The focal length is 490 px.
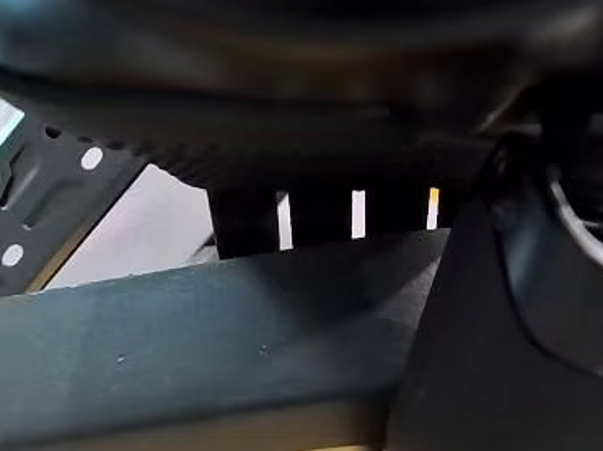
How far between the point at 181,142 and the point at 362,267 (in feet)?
0.133

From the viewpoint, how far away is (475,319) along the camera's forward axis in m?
0.064

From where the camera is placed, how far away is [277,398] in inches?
3.17

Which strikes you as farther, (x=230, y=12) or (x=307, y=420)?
(x=307, y=420)

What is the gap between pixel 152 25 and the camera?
2.25 inches

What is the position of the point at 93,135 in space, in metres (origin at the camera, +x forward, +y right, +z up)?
(0.070, -0.027, 0.011)

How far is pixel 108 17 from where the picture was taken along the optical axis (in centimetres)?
5.7

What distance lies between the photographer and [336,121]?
0.061 m

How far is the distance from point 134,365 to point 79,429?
0.046ft

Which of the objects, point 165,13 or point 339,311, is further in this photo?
point 339,311

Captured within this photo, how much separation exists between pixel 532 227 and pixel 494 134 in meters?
0.013

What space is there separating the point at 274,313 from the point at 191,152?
3.2 cm

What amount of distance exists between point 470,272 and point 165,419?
0.188 ft

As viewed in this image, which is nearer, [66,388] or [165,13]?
[165,13]

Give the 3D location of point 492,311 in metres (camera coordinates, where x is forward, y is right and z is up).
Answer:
(0.061, 0.025, -0.012)

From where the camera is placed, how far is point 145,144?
71 millimetres

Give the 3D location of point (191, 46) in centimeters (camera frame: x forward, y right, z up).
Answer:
(5.8, -1.2, 1.9)

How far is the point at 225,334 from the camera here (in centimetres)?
8.9

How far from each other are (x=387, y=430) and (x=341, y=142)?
49 millimetres

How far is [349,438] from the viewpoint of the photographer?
0.081 metres

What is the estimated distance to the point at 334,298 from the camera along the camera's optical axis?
3.54 inches
